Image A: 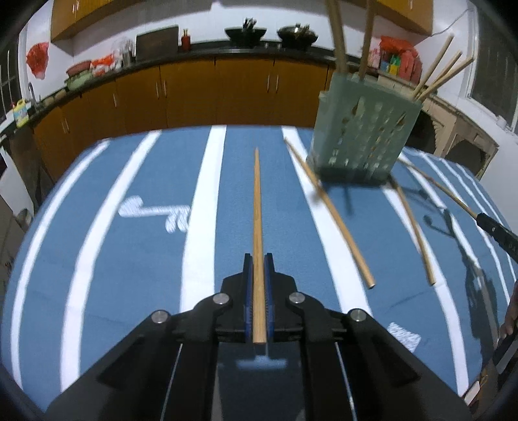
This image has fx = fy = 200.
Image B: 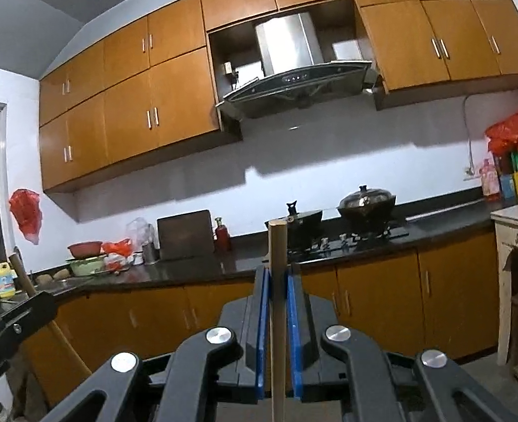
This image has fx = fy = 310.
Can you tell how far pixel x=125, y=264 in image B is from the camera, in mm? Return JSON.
{"result_mm": 2110}
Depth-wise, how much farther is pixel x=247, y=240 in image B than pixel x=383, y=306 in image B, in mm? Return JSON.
{"result_mm": 709}
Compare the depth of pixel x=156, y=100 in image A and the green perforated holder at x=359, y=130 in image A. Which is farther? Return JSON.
{"result": "pixel x=156, y=100 in image A"}
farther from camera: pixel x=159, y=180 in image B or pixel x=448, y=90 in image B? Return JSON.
{"result": "pixel x=159, y=180 in image B"}
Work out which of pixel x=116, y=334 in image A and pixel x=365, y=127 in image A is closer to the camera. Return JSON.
{"result": "pixel x=116, y=334 in image A"}
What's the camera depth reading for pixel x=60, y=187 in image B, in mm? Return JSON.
{"result_mm": 2073}
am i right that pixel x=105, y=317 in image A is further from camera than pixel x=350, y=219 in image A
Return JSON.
{"result": false}
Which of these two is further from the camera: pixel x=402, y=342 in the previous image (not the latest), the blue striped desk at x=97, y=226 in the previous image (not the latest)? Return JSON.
{"result": "blue striped desk at x=97, y=226 in the previous image (not the latest)"}
